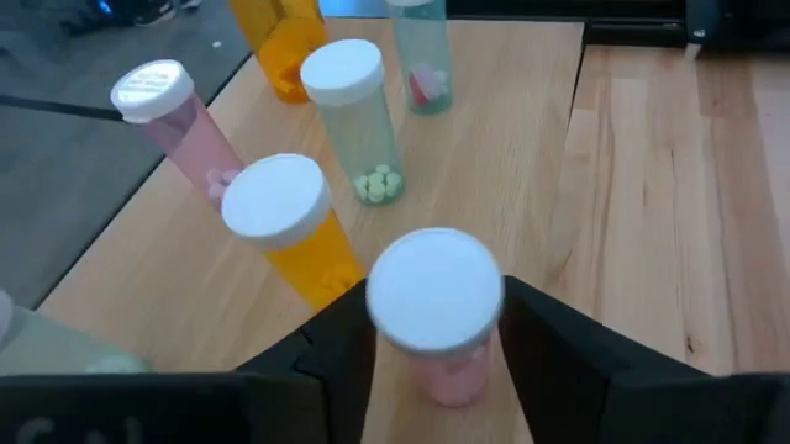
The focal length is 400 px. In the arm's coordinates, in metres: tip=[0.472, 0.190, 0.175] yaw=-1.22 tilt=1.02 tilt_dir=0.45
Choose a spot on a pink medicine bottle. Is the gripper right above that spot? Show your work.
Pink medicine bottle: pixel (438, 310)
Going straight down, the gripper lands at: (435, 295)
Gap right in the picture ≈ 0.002 m
Gap up in the picture ≈ -0.016 m
Picture right, in the arm's axes = (cos(yaw), sin(yaw)) = (cos(-1.22), sin(-1.22)) = (0.344, -0.939)
Picture up, in the arm's axes = (-sin(yaw), cos(yaw)) = (0.939, 0.344)
Move = gap right * picture right + gap up * picture up = 0.002 * (0.344, -0.939) + (-0.016) * (0.939, 0.344) = (-0.014, -0.007) m
Goal = tip + move = (0.472, 0.190) + (-0.014, -0.007) = (0.458, 0.183) m
Distance to move = sqrt((-0.014)^2 + (-0.007)^2) = 0.016 m
Lined up (within 0.02 m)? 0.016 < 0.02, so yes
